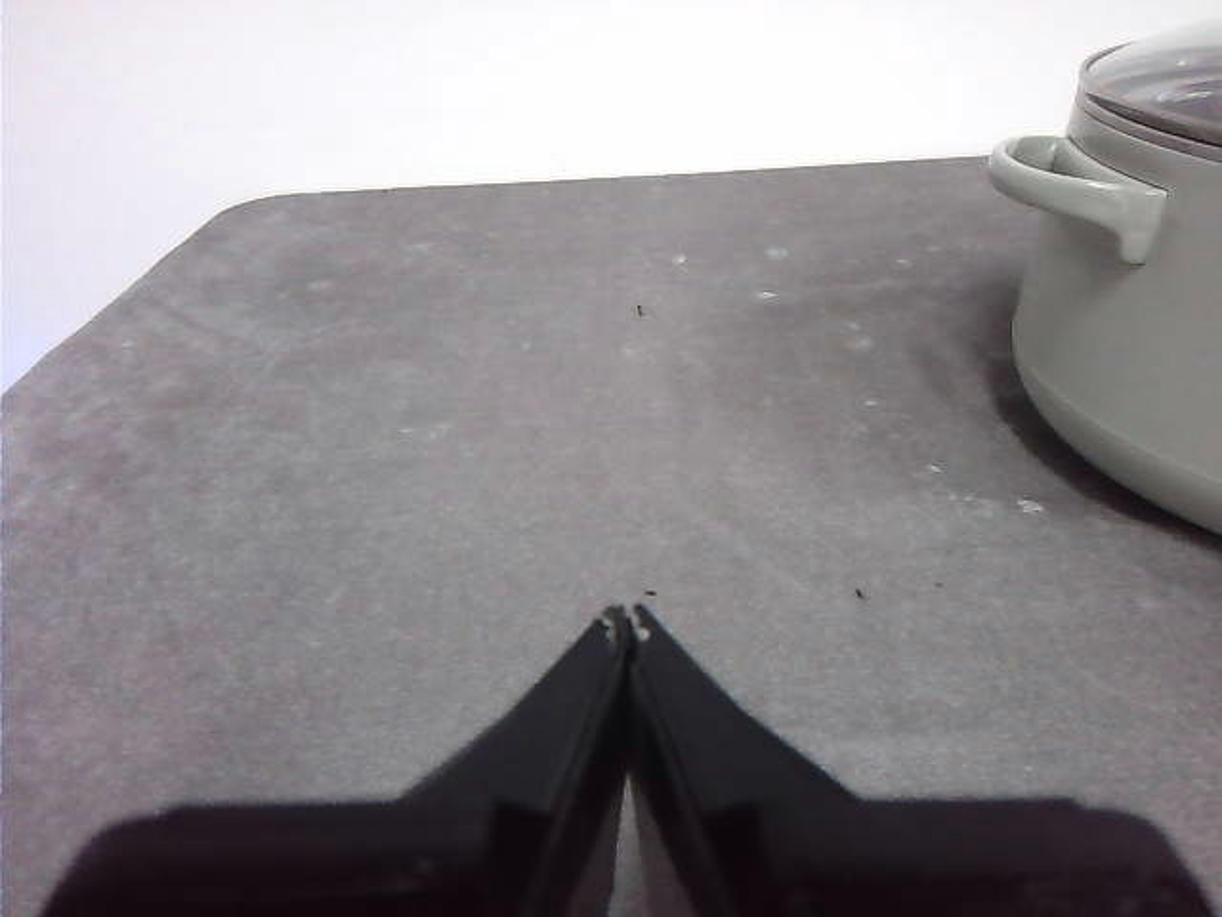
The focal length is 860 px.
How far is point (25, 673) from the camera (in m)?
0.301
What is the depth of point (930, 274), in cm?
53.2
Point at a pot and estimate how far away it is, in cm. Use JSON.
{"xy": [1117, 319], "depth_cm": 31.8}
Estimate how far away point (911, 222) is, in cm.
60.6
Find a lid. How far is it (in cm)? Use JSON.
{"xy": [1186, 77], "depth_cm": 37.2}
